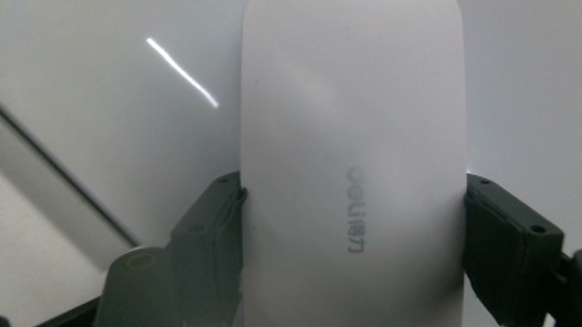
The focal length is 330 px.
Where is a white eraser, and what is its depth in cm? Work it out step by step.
Position in the image: (353, 134)
Edges: (241, 173), (466, 173)
Size in pixels = 466 - 241 = 225 px
Actual size ≈ 6.0 cm
Distance = focal length * actual size / size in pixels = 330 * 6.0 / 225 = 8.8 cm
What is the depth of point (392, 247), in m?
0.09
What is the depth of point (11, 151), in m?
0.13
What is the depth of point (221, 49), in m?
0.11
